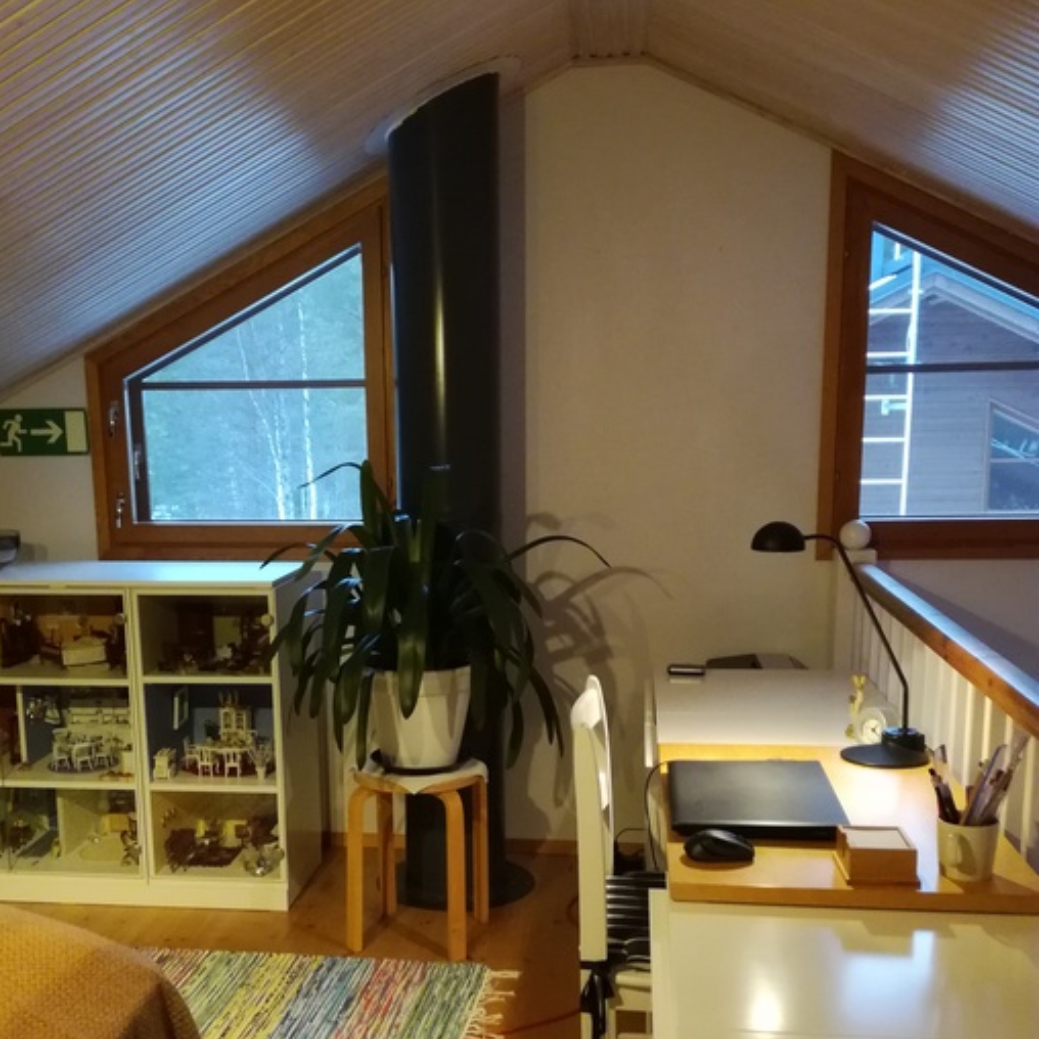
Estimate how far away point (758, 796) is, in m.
1.979
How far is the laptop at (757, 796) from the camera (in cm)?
199.2
